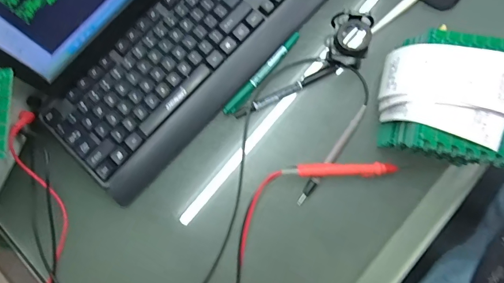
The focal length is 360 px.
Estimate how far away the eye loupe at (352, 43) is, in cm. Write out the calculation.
Edge pixels: (351, 13), (341, 67)
Real size parallel to the image plane ≈ 6.7 cm
Size in pixels = √((351 - 341)² + (67 - 13)²) = 55 px
Depth = focal length · real size / size in pixels = 360 · 6.7 / 55 = 43.9 cm
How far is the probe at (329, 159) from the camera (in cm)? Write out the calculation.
Edge pixels: (366, 108), (298, 204)
Real size parallel to the image plane ≈ 14.0 cm
Size in pixels = √((366 - 298)² + (204 - 108)²) = 118 px
Depth = focal length · real size / size in pixels = 360 · 14.0 / 118 = 42.7 cm
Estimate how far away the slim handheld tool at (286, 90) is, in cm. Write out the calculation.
Edge pixels: (235, 117), (334, 64)
Real size parallel to the image plane ≈ 14.3 cm
Size in pixels = √((334 - 235)² + (117 - 64)²) = 112 px
Depth = focal length · real size / size in pixels = 360 · 14.3 / 112 = 46.0 cm
